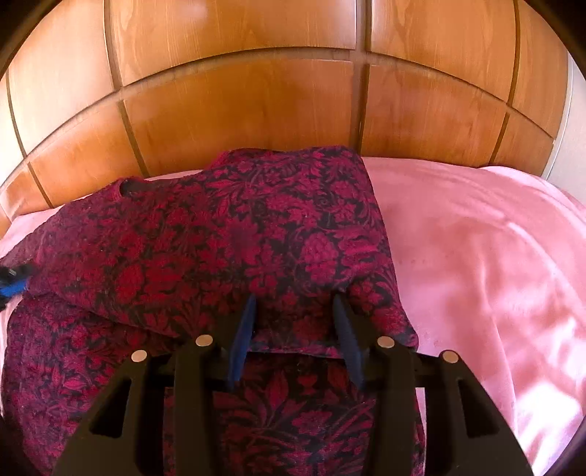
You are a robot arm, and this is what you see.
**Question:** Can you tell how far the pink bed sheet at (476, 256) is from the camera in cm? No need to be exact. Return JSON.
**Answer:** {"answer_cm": 16}

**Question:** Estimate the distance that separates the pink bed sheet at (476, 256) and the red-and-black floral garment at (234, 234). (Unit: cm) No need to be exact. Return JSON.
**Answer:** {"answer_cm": 21}

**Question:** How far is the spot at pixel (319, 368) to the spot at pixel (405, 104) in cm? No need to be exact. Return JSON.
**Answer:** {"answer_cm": 37}

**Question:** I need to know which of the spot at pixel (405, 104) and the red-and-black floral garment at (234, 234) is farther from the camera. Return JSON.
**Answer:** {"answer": "spot at pixel (405, 104)"}

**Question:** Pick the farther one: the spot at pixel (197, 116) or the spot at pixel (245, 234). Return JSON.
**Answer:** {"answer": "spot at pixel (197, 116)"}

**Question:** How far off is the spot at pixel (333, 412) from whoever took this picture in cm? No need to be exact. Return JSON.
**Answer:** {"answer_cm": 9}

